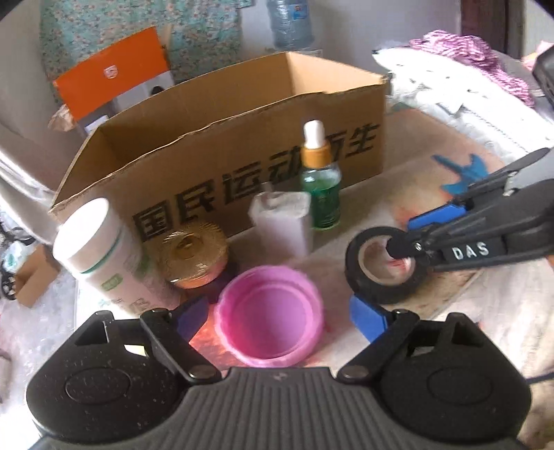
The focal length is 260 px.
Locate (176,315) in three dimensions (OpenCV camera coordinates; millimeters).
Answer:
(-42, 32, 97)

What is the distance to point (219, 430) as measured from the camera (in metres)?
0.040

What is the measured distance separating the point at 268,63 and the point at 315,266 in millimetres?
318

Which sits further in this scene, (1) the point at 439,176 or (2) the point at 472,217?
(1) the point at 439,176

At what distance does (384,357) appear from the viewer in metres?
0.065

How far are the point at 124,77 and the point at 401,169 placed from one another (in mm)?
1033

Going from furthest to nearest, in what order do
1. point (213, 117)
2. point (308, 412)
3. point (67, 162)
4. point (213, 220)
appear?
point (67, 162) > point (213, 117) > point (213, 220) > point (308, 412)

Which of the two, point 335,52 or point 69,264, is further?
point 335,52

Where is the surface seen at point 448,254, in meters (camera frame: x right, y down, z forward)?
(0.096, 0.010, 0.123)

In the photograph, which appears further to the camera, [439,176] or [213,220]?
[439,176]

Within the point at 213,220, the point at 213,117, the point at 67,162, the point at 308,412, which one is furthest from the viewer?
the point at 67,162

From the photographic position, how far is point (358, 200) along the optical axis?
0.257 meters

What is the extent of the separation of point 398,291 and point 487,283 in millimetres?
97

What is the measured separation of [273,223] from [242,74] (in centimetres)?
27.4

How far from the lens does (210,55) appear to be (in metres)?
1.352

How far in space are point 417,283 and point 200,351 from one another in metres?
0.172

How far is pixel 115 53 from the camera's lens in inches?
25.28

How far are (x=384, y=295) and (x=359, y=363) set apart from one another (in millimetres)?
122

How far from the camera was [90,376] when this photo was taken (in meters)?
0.047

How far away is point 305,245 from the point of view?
21.4 cm

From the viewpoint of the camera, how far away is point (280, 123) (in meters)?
0.185

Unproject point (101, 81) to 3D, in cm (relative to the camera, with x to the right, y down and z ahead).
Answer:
(-68.2, -60.0, 68.7)

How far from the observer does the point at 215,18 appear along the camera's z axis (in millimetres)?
1172
